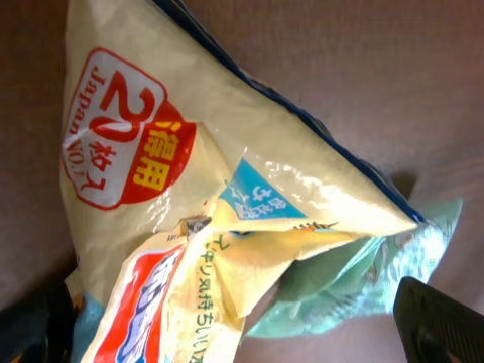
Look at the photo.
The gripper's remaining advance to be level with the snack packet at column 200, row 160 is 0.6 inches.
The gripper's remaining advance to be level with the teal packet at column 339, row 285 is 2.0 inches.
For the arm to point straight at the snack packet at column 200, row 160, its up/down shift in the gripper's own frame is 1.4 inches up.
